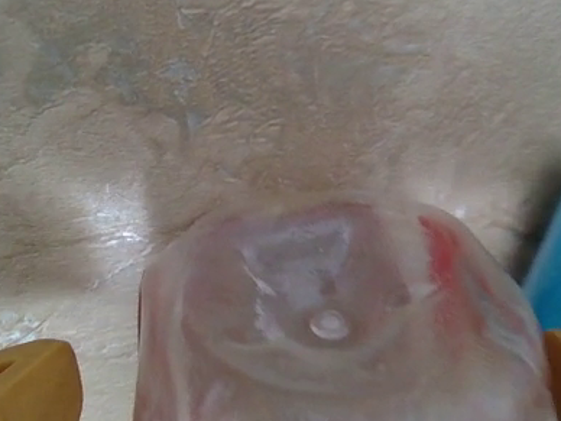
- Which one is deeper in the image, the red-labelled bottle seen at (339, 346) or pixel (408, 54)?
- Pixel (408, 54), by depth.
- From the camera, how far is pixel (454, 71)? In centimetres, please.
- Estimated at 10.3 centimetres.
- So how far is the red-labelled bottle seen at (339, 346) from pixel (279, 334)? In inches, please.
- roughly 0.3 inches
